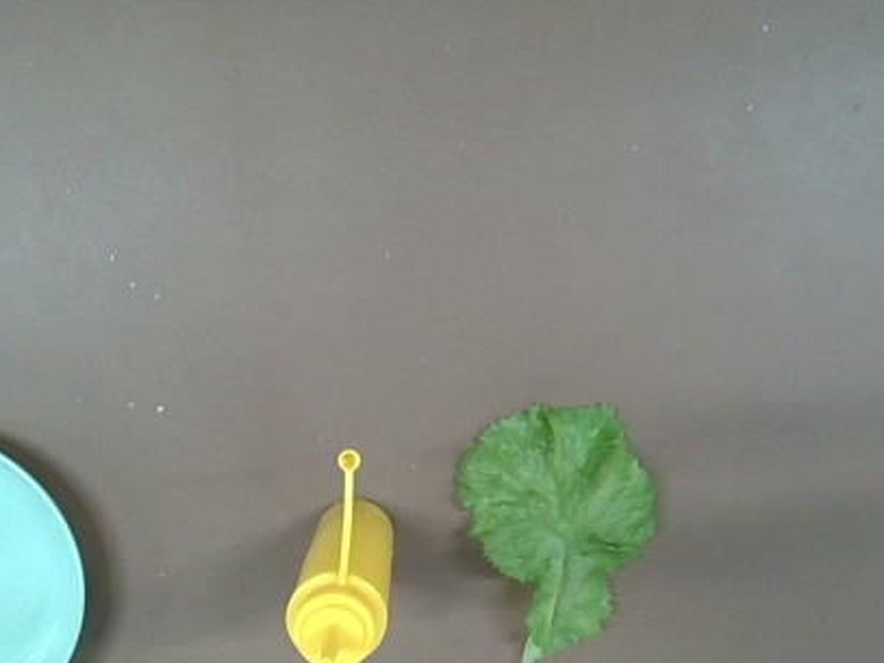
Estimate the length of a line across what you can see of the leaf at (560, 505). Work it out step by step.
Real size ≈ 14.5 cm
Edge pixels: (522, 412), (607, 619)
Size in the image = √((607 - 522)² + (619 - 412)²) = 224 px
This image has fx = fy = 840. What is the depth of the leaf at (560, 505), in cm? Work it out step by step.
Distance = focal length · real size / size in the image = 840 · 14.5 / 224 = 54.4 cm
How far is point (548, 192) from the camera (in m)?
0.504
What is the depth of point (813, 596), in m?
0.543
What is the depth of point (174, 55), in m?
0.489
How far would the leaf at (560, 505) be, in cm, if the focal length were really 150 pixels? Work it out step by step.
Distance = focal length · real size / size in the image = 150 · 14.5 / 224 = 9.7 cm
